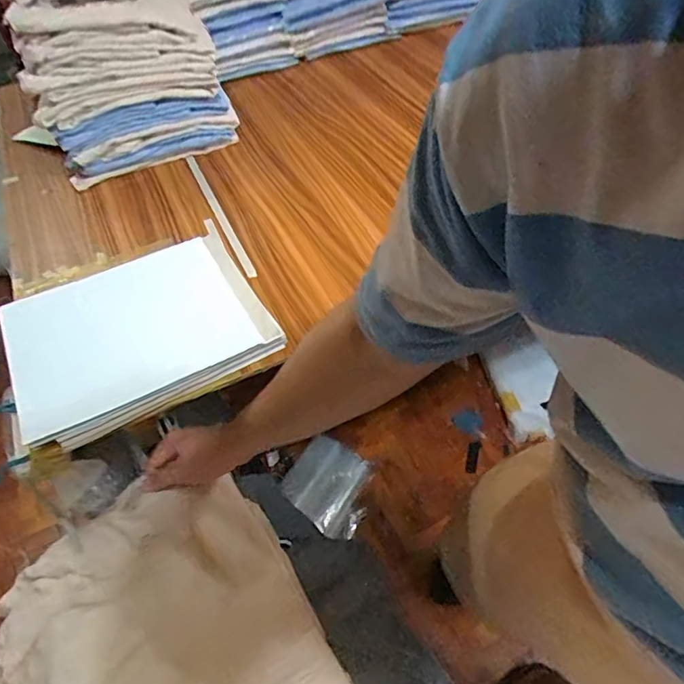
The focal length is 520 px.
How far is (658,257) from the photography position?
21.0 cm

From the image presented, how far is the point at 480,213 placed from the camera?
0.894 ft

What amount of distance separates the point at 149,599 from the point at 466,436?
0.995m

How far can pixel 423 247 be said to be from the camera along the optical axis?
12.65 inches

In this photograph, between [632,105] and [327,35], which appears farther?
[327,35]

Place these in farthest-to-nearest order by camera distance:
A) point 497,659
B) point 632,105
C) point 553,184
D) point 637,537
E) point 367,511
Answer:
point 367,511 > point 497,659 > point 637,537 > point 553,184 > point 632,105

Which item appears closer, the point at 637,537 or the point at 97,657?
the point at 637,537

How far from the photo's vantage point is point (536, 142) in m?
0.227

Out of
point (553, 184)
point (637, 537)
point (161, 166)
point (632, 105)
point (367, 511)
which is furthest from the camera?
point (367, 511)

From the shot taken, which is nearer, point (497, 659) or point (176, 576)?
point (176, 576)

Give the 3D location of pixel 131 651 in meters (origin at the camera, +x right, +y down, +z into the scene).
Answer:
(-0.237, 0.345, 0.580)

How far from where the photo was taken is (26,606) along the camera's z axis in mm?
624

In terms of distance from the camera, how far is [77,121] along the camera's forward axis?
71.0 centimetres

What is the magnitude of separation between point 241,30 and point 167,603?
3.061ft

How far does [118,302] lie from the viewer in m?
0.656

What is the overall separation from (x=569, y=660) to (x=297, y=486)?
82.7 cm

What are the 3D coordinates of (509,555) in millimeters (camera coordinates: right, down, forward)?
(179, 230, 583)

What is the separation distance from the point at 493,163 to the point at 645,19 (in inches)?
2.95

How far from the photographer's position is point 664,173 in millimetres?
198

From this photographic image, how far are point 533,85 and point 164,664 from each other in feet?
2.134

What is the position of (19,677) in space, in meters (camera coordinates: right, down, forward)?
(-0.371, 0.384, 0.589)

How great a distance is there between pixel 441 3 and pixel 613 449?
1.079 m

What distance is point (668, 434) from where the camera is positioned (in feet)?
0.868
